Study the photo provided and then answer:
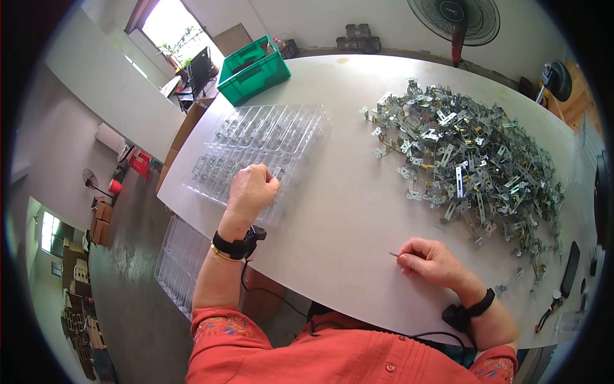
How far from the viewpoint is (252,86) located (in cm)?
71.8

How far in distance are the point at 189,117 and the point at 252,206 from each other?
1.843 m

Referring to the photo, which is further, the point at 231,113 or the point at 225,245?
the point at 231,113

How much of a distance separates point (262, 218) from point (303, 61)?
2.603ft

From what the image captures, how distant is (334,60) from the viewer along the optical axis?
706 millimetres

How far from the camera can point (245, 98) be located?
0.755m

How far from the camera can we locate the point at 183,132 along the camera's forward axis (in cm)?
155.3

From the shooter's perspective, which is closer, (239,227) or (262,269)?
(239,227)

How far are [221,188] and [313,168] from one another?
0.871 ft

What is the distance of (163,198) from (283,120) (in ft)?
2.230

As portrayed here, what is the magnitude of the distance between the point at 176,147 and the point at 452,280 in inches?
83.01

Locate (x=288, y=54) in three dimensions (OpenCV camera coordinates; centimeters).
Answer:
(-31.3, -205.7, 225.4)

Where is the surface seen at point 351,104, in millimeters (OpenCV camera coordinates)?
(133, -303, 570)

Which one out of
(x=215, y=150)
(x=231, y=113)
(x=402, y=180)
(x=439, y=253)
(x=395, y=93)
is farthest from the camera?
(x=231, y=113)

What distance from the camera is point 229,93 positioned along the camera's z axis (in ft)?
2.322

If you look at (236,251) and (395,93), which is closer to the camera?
(236,251)

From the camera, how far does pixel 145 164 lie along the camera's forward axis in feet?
8.726

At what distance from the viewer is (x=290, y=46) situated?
7.305 ft

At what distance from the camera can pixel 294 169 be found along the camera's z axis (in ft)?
1.500

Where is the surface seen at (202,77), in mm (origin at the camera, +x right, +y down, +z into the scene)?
(-1526, -1726, 2084)

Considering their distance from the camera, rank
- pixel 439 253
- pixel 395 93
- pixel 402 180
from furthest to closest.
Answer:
1. pixel 395 93
2. pixel 402 180
3. pixel 439 253

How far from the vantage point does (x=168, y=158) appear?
1.546m

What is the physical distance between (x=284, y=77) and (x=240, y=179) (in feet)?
2.070
